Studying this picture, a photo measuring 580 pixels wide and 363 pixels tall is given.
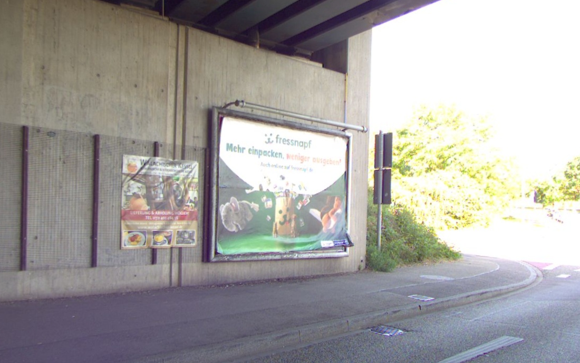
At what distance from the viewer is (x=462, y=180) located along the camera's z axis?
5076cm

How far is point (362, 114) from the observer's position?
12638 millimetres

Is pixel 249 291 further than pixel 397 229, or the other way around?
pixel 397 229

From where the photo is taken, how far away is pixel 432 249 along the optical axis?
1470 centimetres

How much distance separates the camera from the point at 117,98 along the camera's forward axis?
836 centimetres

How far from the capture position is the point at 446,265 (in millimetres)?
14171

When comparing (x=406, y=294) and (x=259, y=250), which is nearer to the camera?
(x=406, y=294)

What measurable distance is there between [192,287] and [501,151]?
57.7 m

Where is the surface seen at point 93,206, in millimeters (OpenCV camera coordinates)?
(-3058, 366, 7967)

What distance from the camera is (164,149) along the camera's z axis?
29.2 feet

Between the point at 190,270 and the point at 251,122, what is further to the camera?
the point at 251,122

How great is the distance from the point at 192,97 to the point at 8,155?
10.9 feet

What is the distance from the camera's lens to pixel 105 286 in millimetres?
8069

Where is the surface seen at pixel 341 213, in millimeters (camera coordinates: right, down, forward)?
(1137, 711, 11823)

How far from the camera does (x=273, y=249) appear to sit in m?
10.4

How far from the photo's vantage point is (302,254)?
35.9 ft

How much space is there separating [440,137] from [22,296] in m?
58.1

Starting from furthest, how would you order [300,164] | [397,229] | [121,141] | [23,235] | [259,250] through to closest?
[397,229] > [300,164] > [259,250] > [121,141] > [23,235]

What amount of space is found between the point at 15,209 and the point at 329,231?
255 inches

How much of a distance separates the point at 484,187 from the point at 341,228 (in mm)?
43805

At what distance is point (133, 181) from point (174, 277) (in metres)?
1.79

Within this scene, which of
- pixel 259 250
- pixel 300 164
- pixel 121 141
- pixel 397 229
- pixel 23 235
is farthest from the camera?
pixel 397 229

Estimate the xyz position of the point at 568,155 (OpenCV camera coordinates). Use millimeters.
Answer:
(32922, -2889, 64728)
